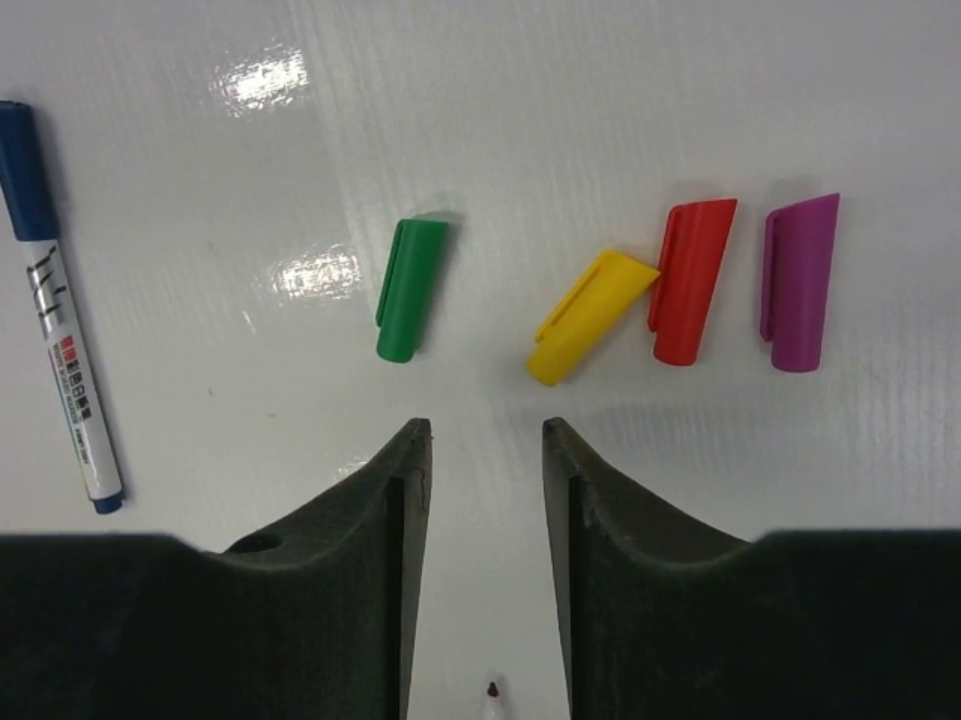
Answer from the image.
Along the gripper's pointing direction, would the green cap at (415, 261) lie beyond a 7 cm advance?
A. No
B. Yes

A

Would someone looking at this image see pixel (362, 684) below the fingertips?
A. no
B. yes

B

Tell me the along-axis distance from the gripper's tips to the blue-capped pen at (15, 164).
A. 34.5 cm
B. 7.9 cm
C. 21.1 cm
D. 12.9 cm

B

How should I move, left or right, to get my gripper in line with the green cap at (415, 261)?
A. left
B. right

A

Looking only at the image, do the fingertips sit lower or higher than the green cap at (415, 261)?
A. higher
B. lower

B

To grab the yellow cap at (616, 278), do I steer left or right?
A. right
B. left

A

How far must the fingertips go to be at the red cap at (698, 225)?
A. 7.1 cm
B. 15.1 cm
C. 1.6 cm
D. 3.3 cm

A

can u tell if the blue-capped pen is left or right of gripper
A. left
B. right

A

